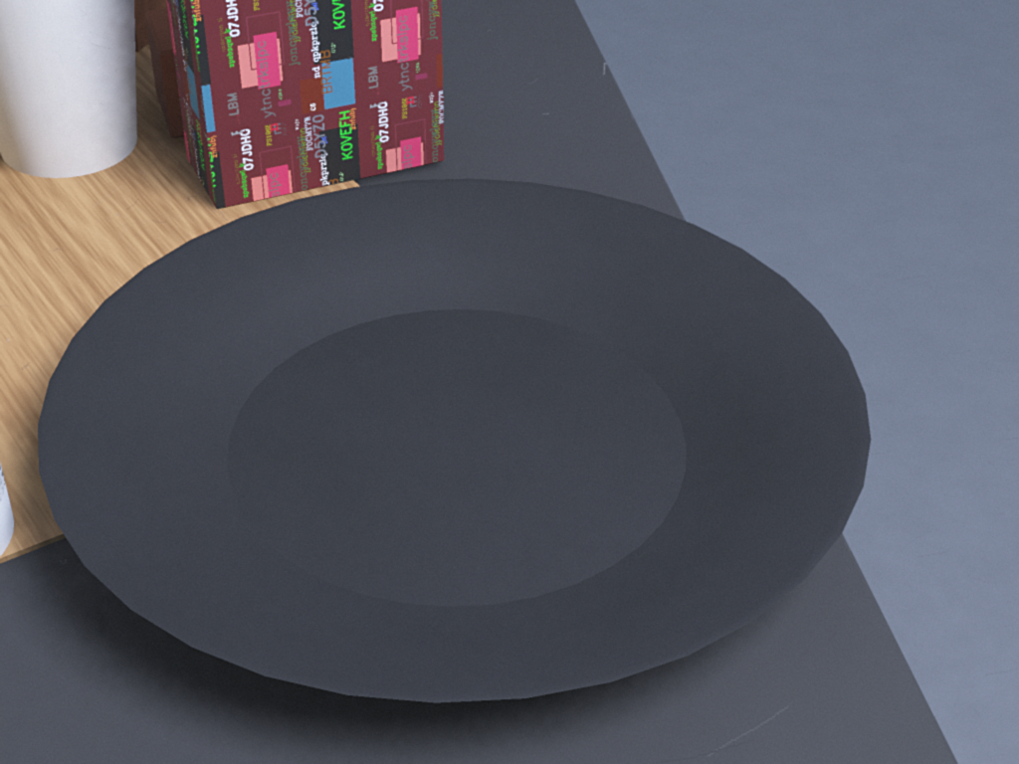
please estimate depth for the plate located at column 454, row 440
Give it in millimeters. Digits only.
480

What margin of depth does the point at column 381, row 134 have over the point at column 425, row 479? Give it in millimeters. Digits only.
137

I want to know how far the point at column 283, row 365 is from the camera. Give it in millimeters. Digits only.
509

